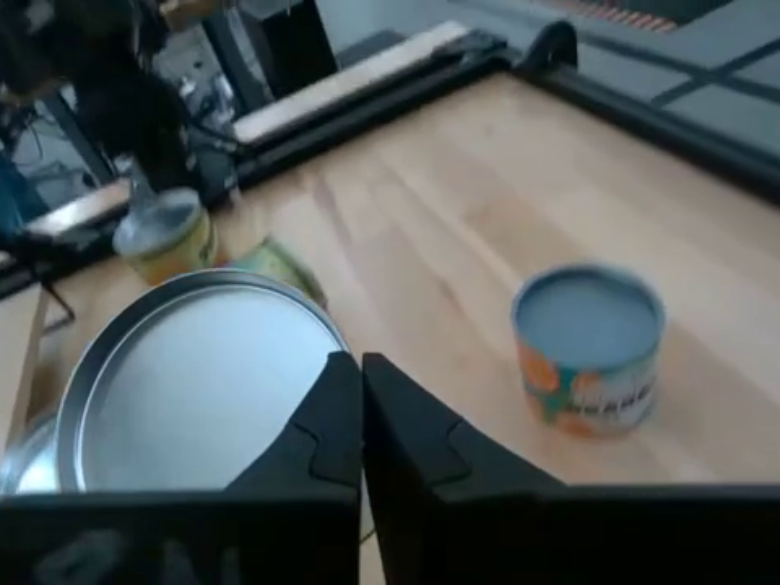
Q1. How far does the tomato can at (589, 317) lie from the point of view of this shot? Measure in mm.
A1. 243 mm from the camera.

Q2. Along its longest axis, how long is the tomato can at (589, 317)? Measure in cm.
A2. Best guess, 8.3 cm.

